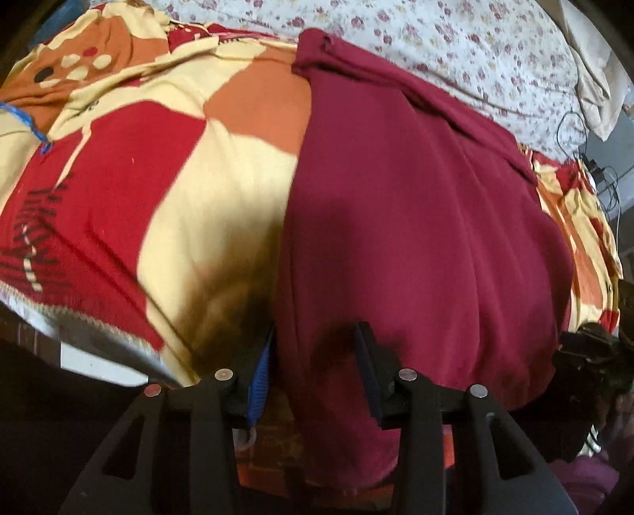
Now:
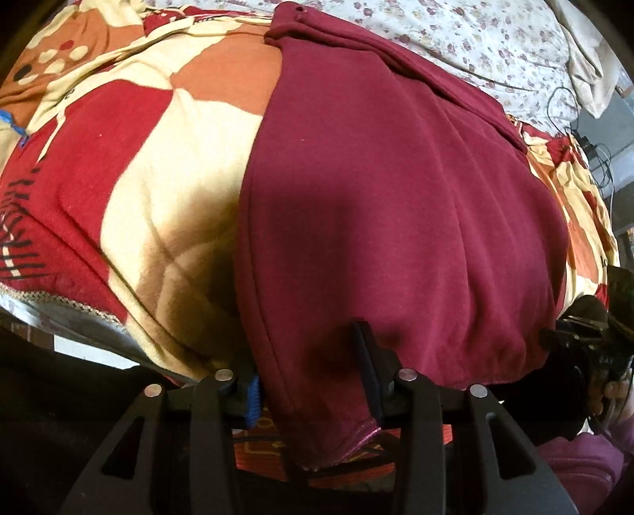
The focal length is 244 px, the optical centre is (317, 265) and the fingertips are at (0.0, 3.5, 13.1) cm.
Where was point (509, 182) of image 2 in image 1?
[519, 218]
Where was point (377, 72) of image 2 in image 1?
[400, 108]
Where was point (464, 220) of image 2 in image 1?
[476, 251]
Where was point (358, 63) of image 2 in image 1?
[383, 99]
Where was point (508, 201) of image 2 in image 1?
[517, 235]
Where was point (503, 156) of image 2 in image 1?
[515, 192]
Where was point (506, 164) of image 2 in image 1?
[517, 201]
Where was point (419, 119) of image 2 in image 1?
[438, 155]
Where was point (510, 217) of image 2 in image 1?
[519, 249]
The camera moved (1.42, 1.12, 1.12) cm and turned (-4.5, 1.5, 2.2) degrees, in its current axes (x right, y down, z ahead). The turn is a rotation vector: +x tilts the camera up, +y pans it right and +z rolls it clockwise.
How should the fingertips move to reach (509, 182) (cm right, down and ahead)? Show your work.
In image 1: (519, 218)
Lens distortion: too large to triangulate
Estimated depth ≈ 16.7 cm
Right of the camera ≈ 18.1 cm
Down from the camera ≈ -7.8 cm
Offset = (right, down, depth) − fingertips = (18.1, -7.8, 16.7) − (0.0, 3.5, 13.1) = (18.1, -11.3, 3.6) cm
Between the fingers? no
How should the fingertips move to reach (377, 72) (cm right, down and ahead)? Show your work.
In image 1: (400, 108)
Lens distortion: too large to triangulate
Estimated depth ≈ 14.7 cm
Right of the camera ≈ 4.8 cm
Down from the camera ≈ -15.7 cm
Offset = (right, down, depth) − fingertips = (4.8, -15.7, 14.7) − (0.0, 3.5, 13.1) = (4.8, -19.2, 1.6) cm
Between the fingers? no
